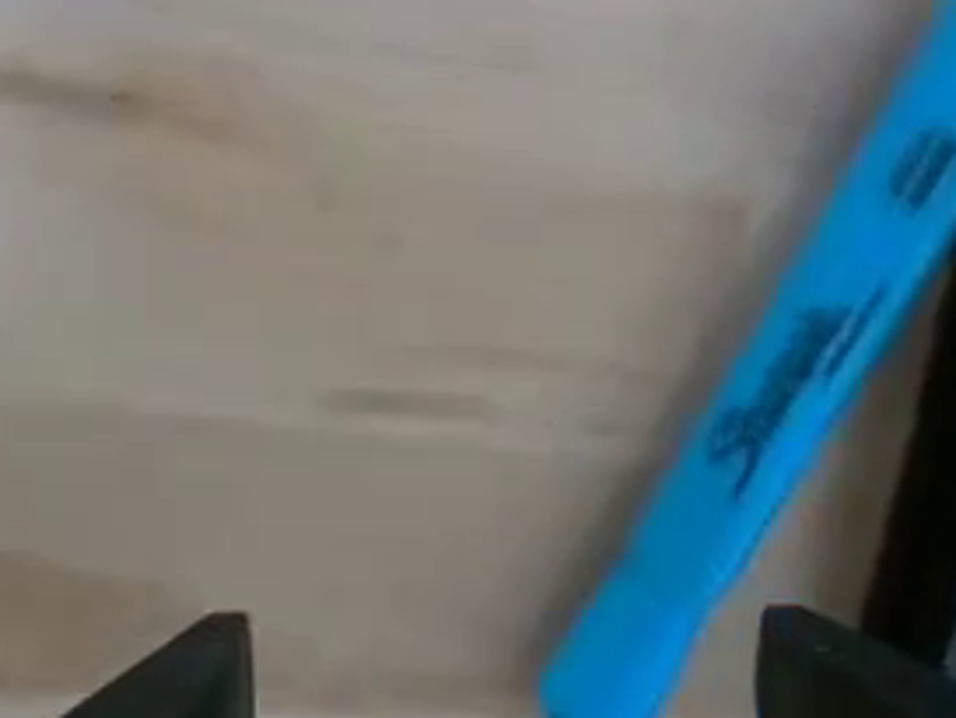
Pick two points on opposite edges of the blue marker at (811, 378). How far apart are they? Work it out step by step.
Physical size ≈ 1.7 cm
Endpoints: (747, 340), (852, 403)
Apparent size = √((852 - 747)² + (403 - 340)²) = 122 px
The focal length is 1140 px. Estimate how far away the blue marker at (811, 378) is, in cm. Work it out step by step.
Distance = focal length × physical size / apparent size = 1140 × 1.7 / 122 = 15.9 cm
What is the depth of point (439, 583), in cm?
16.6
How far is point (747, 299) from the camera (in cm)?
16.3
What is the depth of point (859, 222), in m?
0.15
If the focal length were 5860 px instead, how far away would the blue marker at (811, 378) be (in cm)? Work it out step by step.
Distance = focal length × physical size / apparent size = 5860 × 1.7 / 122 = 81.7 cm
